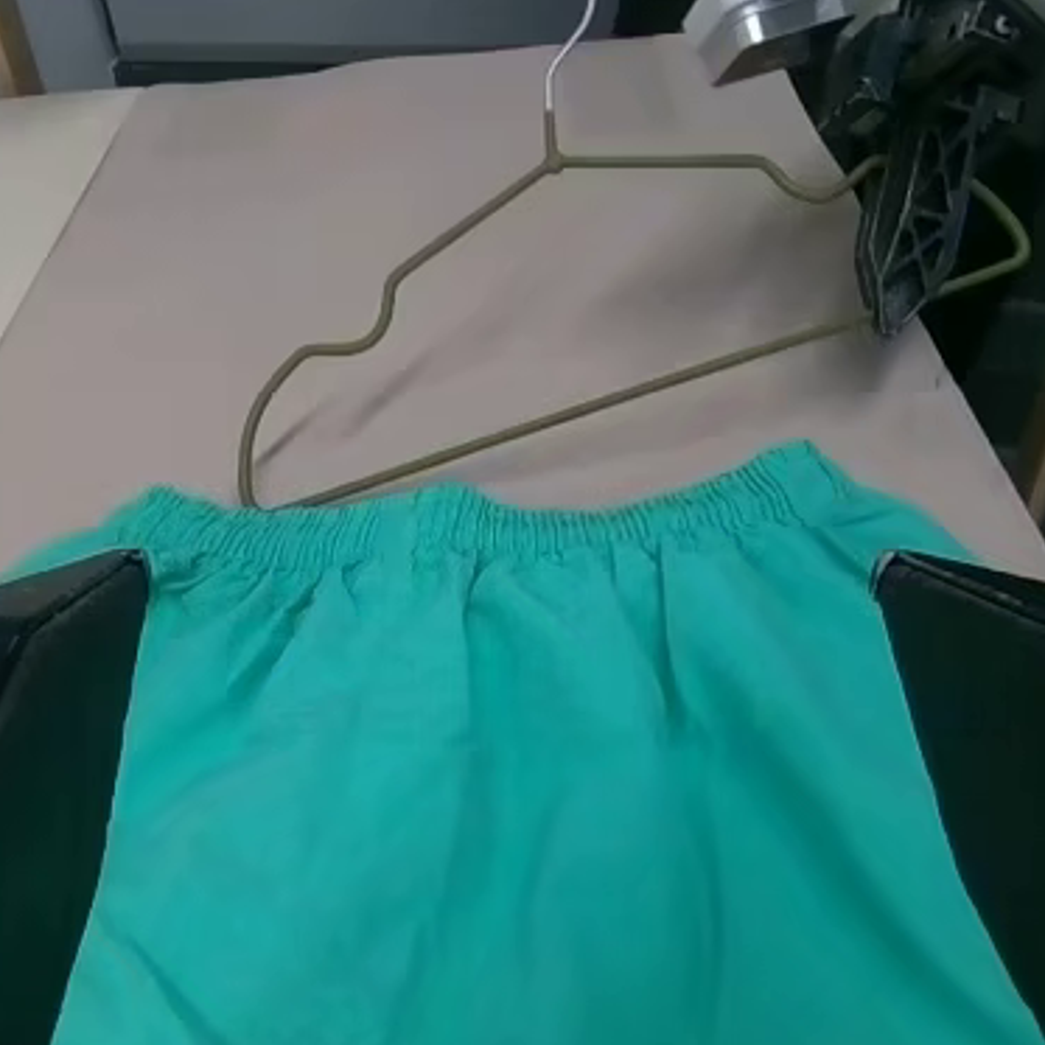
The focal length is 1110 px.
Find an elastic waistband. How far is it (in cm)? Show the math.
Position in the image: (788, 483)
Edges: (116, 540), (857, 485)
Span in the image = √((857 - 116)² + (540 - 485)²) = 743 px
Physical span ≈ 22.0 cm
Depth = focal length · physical span / span in the image = 1110 · 22.0 / 743 = 32.9 cm
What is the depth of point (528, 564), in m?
0.308
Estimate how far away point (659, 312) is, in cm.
43.7
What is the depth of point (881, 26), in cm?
35.3
